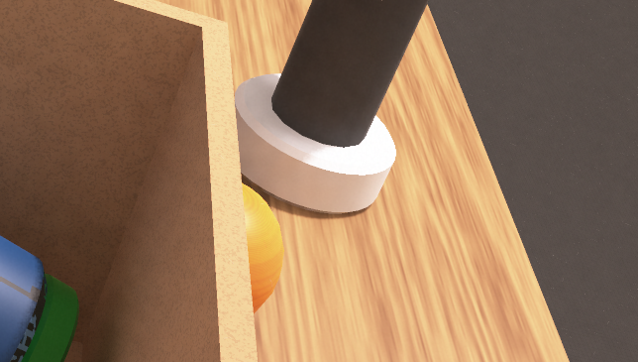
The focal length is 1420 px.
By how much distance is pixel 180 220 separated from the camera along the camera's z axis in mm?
497

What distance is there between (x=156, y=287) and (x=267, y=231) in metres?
0.16

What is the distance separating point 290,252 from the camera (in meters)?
0.78

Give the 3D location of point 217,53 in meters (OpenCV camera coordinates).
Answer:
(-0.039, -0.049, 0.547)

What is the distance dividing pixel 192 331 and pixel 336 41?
1.242ft

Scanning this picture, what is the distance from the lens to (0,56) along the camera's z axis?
560mm

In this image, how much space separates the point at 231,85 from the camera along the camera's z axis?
0.53m

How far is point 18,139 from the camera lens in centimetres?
58.1

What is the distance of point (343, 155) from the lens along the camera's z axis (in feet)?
2.67

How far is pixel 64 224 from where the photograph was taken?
0.60 meters

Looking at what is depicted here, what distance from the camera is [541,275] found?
268.8 cm

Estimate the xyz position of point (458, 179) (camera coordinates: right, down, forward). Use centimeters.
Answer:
(9.0, -0.1, 92.4)

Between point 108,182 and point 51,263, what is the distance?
4.9cm

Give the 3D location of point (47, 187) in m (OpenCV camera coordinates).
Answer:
(-0.114, 0.003, 0.595)

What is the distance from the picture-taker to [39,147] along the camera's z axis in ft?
1.92
